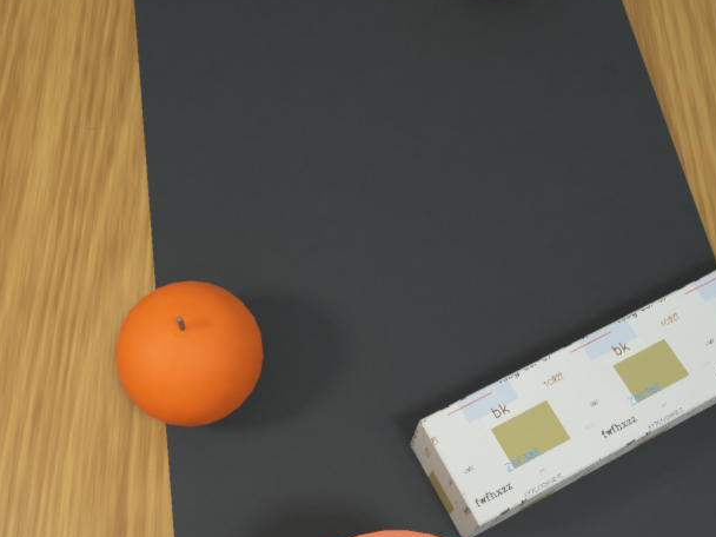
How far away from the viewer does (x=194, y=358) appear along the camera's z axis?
1.200 ft

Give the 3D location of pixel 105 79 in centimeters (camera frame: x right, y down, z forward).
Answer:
(-13.6, -10.2, 49.4)

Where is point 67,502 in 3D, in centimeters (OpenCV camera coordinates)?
(-12.6, 10.2, 39.5)

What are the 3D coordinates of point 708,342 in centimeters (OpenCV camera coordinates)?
(15.3, 3.2, 40.0)

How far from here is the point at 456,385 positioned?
426mm

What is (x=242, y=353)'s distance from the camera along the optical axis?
1.234 feet

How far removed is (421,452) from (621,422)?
8.6cm

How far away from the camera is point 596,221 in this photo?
1.538 feet

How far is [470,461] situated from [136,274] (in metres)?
0.19

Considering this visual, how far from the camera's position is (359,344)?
43.2 cm

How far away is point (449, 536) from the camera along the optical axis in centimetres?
39.5

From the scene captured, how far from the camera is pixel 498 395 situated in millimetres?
384

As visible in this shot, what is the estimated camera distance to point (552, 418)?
1.248 ft

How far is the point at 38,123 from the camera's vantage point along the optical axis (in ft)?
1.57

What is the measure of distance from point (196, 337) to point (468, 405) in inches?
4.56
